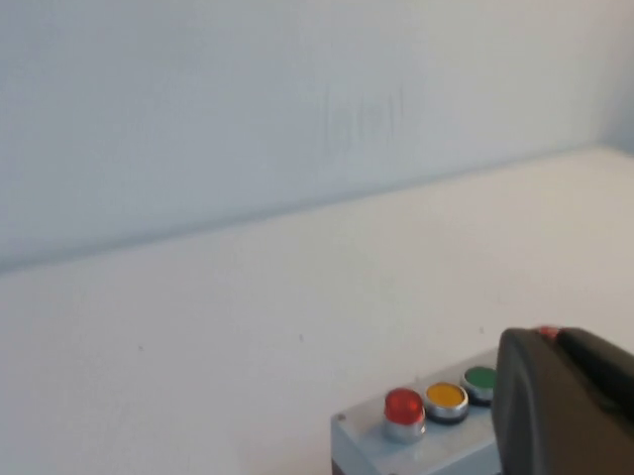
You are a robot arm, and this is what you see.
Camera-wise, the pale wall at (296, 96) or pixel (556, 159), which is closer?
The pale wall at (296, 96)
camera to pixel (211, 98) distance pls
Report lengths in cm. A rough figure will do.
66 cm
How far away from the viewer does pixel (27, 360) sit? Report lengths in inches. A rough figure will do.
21 in
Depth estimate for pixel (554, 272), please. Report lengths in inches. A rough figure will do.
24 in
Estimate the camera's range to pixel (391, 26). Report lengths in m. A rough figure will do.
0.71 m
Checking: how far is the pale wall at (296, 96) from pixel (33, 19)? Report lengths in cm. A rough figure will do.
27 cm
